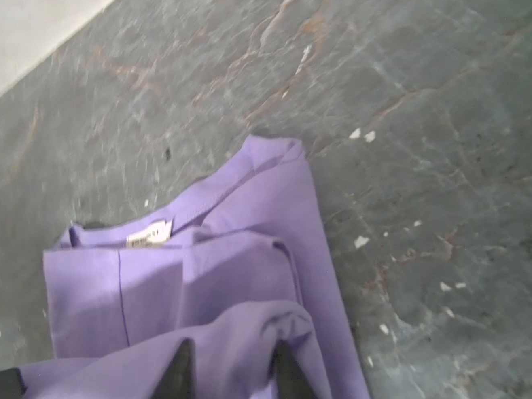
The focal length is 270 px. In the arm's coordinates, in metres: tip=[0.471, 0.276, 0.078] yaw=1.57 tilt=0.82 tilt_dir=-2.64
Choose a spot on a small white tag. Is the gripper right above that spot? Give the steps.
Small white tag: at (155, 234)
Spot straight below the gripper: (231, 350)
Gap right in the picture ≈ -0.089 m
Gap up in the picture ≈ 0.046 m
Picture right, in the arm's axes = (cos(yaw), sin(yaw)) = (cos(1.57), sin(1.57)) = (0.001, 1.000)
Picture up, in the arm's axes = (-sin(yaw), cos(yaw)) = (-1.000, 0.001)
Move = gap right × picture right + gap up × picture up = -0.089 × (0.001, 1.000) + 0.046 × (-1.000, 0.001) = (-0.046, -0.089) m
Goal = tip + move = (0.471, 0.276) + (-0.046, -0.089) = (0.425, 0.187) m
Length of the move = √((-0.046)² + (-0.089)²) = 0.100 m
Lined up (within 0.02 m)? 0.100 ≥ 0.02, so no
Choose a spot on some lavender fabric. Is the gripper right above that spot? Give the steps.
Lavender fabric: at (126, 323)
Spot straight below the gripper: (231, 350)
Gap right in the picture ≈ -0.109 m
Gap up in the picture ≈ -0.010 m, after correcting for the viewing angle (in raw pixels, the point is above the landing spot)
Picture right, in the arm's axes = (cos(yaw), sin(yaw)) = (cos(1.57), sin(1.57)) = (0.001, 1.000)
Picture up, in the arm's axes = (-sin(yaw), cos(yaw)) = (-1.000, 0.001)
Move = gap right × picture right + gap up × picture up = -0.109 × (0.001, 1.000) + (-0.010) × (-1.000, 0.001) = (0.010, -0.109) m
Goal = tip + move = (0.471, 0.276) + (0.010, -0.109) = (0.481, 0.167) m
Length of the move = √(0.010² + (-0.109)²) = 0.109 m
Lined up (within 0.02 m)? 0.109 ≥ 0.02, so no
